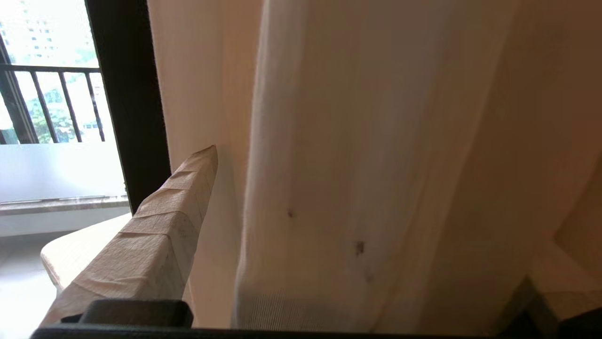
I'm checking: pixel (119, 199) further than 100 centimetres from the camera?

yep

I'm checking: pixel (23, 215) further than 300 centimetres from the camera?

nope

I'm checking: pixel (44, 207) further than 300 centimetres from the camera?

nope

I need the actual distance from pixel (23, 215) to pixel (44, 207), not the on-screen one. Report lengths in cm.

10.2 centimetres

